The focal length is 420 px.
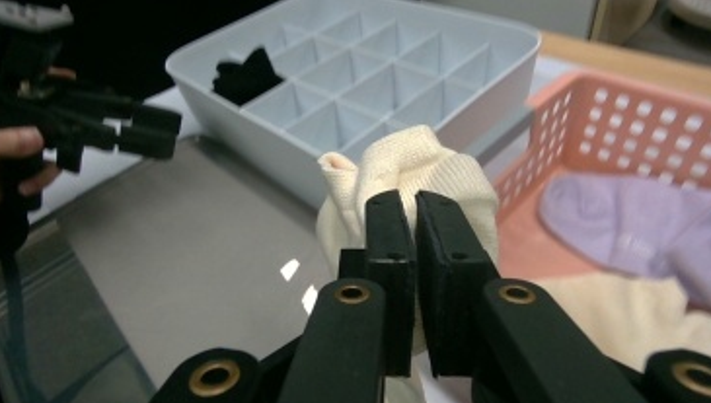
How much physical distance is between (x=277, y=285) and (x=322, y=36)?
1.022 feet

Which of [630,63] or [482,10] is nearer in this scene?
[630,63]

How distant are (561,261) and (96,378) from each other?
0.318m

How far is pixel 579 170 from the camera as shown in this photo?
34.2 cm

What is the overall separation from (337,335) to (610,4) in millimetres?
1670

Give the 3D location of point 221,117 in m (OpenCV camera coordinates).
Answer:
(-0.122, -0.076, 0.389)

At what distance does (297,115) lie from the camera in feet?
1.426

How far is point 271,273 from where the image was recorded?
319 millimetres

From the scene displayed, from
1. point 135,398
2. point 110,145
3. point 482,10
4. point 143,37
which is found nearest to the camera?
point 135,398

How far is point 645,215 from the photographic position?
0.937 ft

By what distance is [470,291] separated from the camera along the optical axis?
75 millimetres

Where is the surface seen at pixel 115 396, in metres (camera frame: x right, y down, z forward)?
(-0.149, 0.122, 0.269)

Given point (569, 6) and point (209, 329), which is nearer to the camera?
point (209, 329)

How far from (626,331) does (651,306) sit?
2.5cm

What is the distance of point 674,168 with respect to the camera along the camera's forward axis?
286 millimetres

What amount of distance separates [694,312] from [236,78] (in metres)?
0.390

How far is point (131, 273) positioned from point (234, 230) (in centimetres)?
8.5

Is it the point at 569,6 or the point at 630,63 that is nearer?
the point at 630,63

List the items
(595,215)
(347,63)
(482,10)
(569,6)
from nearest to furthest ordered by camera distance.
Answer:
(595,215)
(347,63)
(569,6)
(482,10)

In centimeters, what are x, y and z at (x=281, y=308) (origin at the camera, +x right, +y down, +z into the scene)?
(-5.1, 7.4, 29.5)

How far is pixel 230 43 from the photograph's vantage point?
48.2 centimetres

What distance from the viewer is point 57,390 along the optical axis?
10.94 inches

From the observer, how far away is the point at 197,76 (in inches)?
18.40
